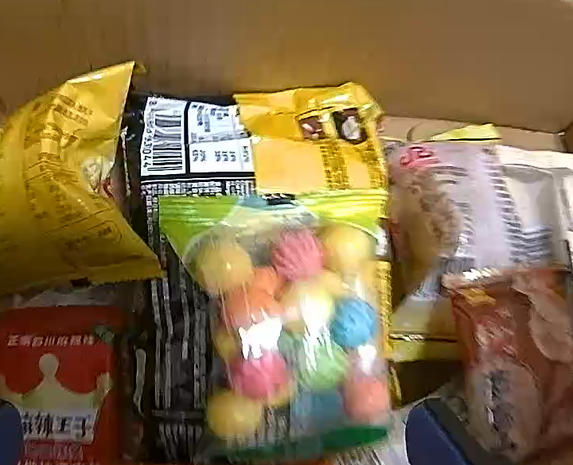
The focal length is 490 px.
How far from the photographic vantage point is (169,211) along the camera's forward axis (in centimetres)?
15.2

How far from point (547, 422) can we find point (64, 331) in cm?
18.7

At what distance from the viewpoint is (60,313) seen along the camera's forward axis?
0.159m

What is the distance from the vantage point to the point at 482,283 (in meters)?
0.173

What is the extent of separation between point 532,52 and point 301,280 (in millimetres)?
158

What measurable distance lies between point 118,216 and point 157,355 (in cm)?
4.8

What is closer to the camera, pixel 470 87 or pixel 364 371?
pixel 364 371

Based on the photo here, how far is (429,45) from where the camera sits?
195 millimetres

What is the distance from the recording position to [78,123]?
15.4cm

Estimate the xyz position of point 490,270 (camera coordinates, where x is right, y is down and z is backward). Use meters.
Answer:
(0.078, 0.013, -0.175)

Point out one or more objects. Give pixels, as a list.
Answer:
- clear candy bag [281,327]

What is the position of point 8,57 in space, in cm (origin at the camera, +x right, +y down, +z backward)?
(-10.6, -7.1, -16.2)

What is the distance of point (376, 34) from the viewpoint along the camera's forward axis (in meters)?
0.188

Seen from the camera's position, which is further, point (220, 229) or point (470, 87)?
point (470, 87)

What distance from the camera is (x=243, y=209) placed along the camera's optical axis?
6.01 inches

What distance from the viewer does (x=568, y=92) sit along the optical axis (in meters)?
0.225

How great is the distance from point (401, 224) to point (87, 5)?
0.144 metres
